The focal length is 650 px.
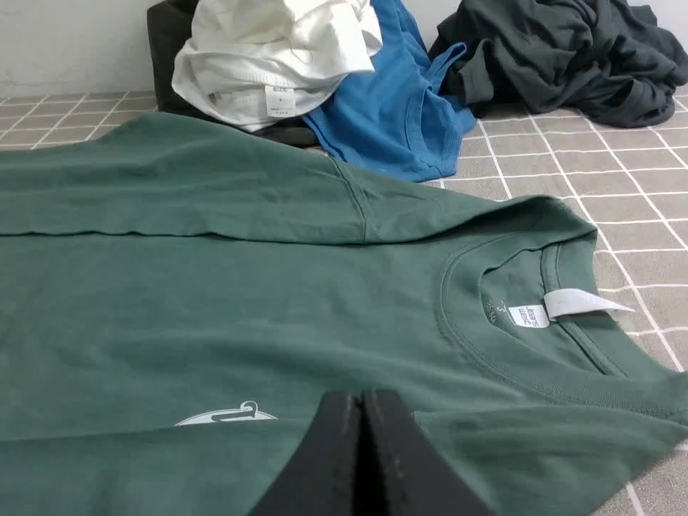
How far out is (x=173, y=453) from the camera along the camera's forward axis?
0.989 feet

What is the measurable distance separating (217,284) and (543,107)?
0.370 metres

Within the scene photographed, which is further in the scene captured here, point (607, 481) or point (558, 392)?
point (558, 392)

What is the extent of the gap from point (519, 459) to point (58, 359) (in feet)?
0.831

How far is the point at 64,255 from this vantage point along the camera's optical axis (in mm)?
458

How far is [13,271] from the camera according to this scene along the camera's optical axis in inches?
17.47

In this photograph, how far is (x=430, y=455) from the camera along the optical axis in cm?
8.9

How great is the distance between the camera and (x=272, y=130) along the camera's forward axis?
592mm

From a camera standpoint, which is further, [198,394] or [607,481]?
[198,394]

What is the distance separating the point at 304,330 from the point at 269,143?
0.198 metres

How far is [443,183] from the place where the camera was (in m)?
0.527

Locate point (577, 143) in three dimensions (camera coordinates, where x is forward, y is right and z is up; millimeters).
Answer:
(561, 200, 98)

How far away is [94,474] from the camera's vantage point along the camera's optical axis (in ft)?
0.965

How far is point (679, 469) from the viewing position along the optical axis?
282 mm

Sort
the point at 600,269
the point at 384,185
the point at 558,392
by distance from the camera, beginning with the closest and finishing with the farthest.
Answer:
1. the point at 558,392
2. the point at 600,269
3. the point at 384,185

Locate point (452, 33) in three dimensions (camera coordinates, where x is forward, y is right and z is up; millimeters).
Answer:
(617, 102, 211)

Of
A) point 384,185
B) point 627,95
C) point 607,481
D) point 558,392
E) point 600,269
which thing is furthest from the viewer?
point 627,95

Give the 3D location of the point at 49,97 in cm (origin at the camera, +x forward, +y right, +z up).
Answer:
(77.8, -35.0, 19.1)

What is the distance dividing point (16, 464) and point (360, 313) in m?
0.193

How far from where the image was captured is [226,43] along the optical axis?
59.4 cm

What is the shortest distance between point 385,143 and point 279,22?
144 mm

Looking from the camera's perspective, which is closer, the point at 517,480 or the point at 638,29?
the point at 517,480

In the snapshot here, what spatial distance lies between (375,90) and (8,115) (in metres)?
0.427
